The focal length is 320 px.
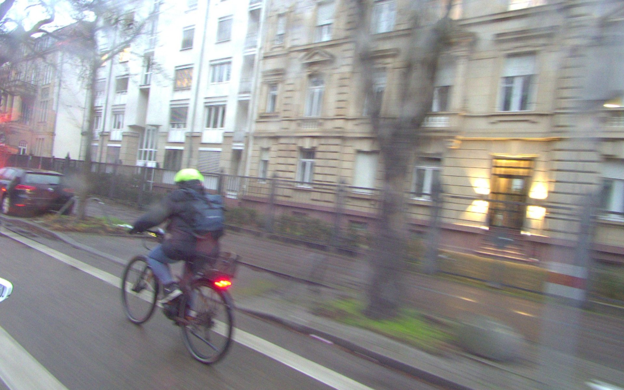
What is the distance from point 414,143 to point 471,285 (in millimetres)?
4568

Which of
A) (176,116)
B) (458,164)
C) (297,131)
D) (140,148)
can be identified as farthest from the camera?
(140,148)

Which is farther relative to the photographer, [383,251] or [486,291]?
[486,291]

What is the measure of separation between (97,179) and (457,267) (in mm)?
17582

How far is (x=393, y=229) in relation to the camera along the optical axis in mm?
4244

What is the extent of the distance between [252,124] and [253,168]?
2608 millimetres

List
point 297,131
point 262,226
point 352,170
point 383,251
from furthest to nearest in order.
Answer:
point 297,131 > point 352,170 > point 262,226 > point 383,251

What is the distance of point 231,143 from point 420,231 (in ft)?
41.3

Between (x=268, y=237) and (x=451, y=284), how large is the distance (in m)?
5.68

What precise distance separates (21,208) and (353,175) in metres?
12.6

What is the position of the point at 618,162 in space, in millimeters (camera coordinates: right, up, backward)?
(10273, 1342, -10789)

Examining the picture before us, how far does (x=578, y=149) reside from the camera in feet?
36.6

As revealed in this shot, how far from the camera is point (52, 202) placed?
10285 millimetres

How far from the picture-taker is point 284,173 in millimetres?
17646

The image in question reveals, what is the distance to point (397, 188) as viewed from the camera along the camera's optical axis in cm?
425

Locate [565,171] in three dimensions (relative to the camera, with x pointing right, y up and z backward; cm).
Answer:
(891, 109, -1133)

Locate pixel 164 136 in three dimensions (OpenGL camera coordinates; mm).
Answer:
(-10982, 4800, -23661)

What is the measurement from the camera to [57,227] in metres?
8.09

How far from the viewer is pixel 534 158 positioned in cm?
1346

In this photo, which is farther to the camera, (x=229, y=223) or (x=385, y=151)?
(x=385, y=151)

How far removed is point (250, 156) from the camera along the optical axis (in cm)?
1930

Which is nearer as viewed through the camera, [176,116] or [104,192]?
[104,192]

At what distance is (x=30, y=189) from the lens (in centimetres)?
971
